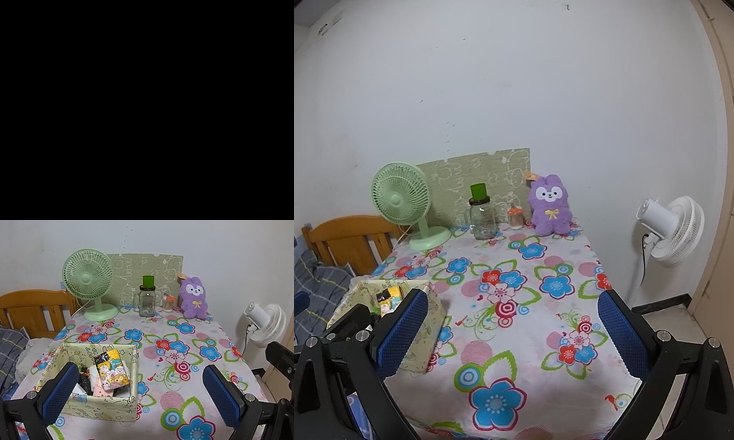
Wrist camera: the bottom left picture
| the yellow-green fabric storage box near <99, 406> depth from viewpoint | 23 cm |
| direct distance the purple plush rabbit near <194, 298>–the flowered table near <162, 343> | 30 cm |
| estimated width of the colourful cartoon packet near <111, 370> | 6 cm |
